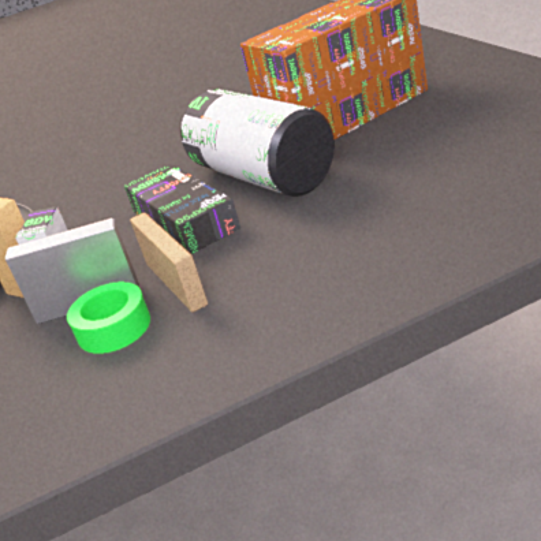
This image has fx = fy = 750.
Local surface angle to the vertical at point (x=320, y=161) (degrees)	0
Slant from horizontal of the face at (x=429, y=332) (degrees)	90
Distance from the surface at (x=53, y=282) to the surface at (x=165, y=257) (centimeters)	8.2
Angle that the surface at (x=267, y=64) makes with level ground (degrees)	90
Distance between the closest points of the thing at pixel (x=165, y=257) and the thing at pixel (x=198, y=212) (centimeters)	1.6
